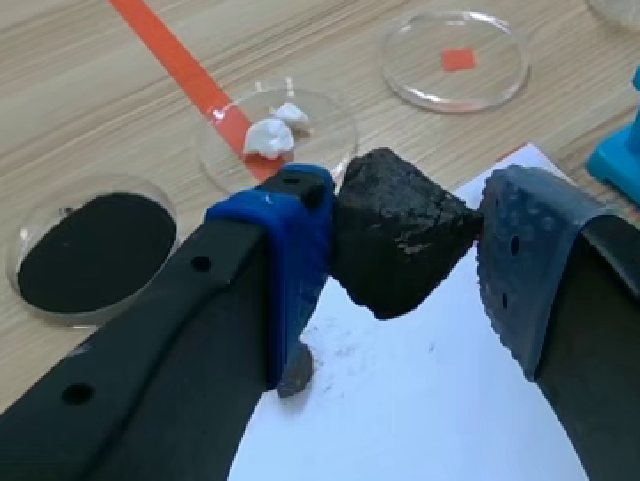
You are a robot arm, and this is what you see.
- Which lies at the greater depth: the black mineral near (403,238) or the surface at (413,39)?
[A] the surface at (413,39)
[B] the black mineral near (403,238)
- [A]
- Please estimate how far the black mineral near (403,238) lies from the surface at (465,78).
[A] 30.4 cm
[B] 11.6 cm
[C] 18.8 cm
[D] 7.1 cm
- [A]
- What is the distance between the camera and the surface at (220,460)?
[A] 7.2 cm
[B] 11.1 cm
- [B]
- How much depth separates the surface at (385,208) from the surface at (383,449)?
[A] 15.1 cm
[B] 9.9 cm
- [A]
